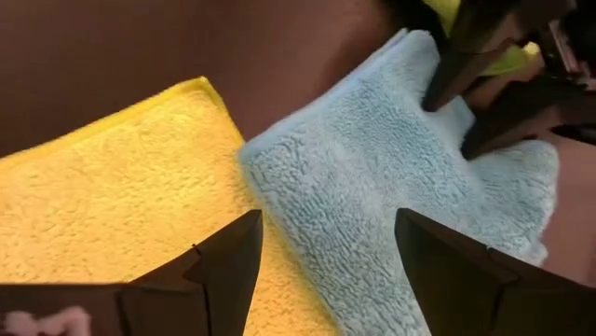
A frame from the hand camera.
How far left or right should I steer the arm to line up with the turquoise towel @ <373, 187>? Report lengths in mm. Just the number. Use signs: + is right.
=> 27
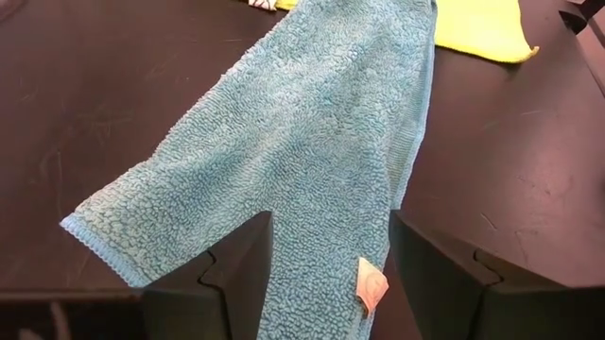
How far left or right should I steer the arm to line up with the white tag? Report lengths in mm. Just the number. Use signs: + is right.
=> 22
